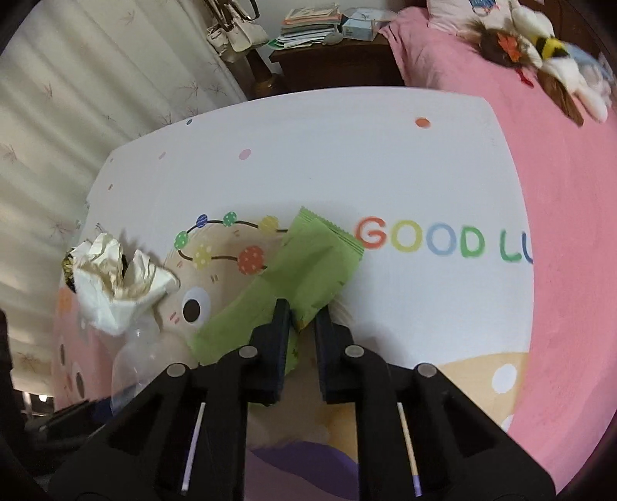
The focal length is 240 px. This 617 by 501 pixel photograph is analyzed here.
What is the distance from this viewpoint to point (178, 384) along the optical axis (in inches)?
2.31

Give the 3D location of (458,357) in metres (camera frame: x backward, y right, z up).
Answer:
(-0.097, 0.084, -0.063)

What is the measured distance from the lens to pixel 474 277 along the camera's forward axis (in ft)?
0.360

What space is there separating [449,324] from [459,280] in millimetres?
26

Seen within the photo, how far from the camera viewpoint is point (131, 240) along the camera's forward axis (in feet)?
0.724

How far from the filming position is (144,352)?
0.156 metres

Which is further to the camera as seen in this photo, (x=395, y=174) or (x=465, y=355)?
(x=395, y=174)

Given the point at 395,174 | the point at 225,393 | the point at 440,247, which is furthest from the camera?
the point at 395,174

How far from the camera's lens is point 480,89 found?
30.5 cm

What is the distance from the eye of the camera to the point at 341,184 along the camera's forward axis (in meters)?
0.160

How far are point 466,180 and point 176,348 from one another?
0.246 metres

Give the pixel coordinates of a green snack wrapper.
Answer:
(308, 269)

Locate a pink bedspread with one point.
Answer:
(570, 192)

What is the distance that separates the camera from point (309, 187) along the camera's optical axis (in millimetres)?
167

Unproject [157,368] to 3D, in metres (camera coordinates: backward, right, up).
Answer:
(-0.147, -0.120, -0.105)

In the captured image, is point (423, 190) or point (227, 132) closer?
point (423, 190)

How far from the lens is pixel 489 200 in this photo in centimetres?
12.1

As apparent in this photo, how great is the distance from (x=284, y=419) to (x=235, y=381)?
0.260ft

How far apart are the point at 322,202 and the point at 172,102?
68.6cm
